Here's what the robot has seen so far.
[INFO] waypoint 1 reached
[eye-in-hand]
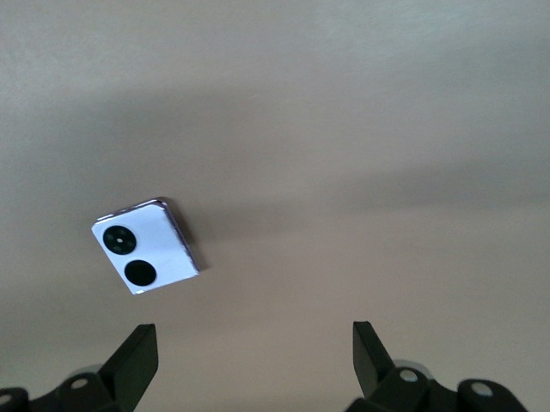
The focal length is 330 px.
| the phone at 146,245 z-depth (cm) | 30.8 |
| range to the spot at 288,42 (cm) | 25.8 |
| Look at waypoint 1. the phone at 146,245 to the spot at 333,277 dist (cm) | 19.0 |
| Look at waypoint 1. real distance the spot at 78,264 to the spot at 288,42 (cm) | 29.3 |
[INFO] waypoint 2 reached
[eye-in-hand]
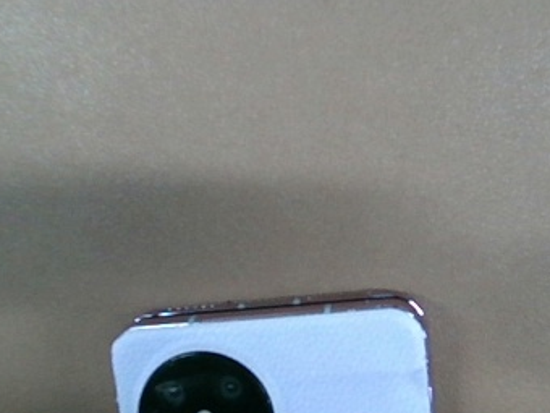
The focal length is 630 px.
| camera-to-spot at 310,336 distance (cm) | 13.4 |
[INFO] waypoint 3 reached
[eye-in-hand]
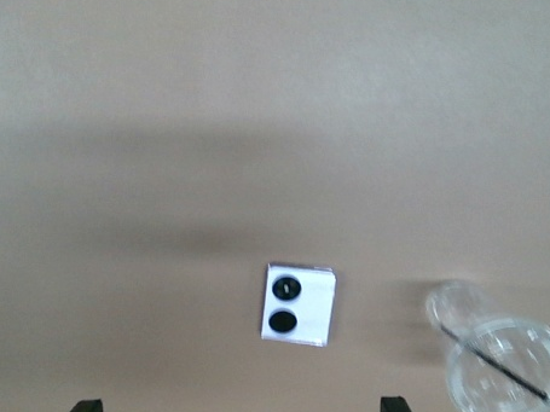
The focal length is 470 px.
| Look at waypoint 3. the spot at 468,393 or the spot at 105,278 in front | spot at 468,393 |
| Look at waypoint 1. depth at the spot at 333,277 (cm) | 34.8 |
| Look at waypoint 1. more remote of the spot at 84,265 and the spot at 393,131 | spot at 84,265 |
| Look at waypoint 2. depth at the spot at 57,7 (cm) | 15.7 |
